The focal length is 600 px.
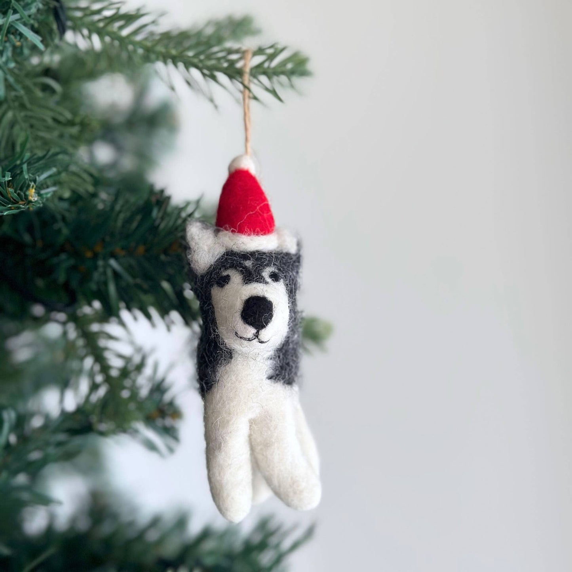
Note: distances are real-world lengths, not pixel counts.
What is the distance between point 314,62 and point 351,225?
20 centimetres

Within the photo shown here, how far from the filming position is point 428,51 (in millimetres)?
688

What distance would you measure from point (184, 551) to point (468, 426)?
0.38 meters

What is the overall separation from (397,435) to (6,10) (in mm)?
621

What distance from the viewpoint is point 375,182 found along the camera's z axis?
0.72 m

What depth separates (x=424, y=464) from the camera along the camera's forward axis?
72cm

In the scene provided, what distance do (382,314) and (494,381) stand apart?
0.15 metres

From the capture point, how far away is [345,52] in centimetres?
73

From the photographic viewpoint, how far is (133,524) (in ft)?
1.63

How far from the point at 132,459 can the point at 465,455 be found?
1.56 feet

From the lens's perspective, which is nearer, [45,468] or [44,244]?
[44,244]

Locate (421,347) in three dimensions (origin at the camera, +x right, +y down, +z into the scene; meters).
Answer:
(0.16, 0.07, 0.71)

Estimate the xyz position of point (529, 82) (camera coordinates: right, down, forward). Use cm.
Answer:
(26, -22, 64)

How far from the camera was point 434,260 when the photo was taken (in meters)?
0.70

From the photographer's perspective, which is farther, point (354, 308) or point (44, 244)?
point (354, 308)

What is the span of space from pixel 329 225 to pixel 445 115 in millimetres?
188

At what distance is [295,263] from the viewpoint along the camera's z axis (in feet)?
0.97

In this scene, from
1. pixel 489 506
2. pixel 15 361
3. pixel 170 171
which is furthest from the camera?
pixel 170 171

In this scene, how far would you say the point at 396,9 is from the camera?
71 centimetres

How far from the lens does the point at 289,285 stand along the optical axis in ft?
0.94

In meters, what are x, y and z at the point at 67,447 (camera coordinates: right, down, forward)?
(-0.16, 0.12, 0.43)

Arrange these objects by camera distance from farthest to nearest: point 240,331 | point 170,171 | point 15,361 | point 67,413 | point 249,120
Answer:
1. point 170,171
2. point 15,361
3. point 67,413
4. point 249,120
5. point 240,331

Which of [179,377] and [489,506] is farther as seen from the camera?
[179,377]
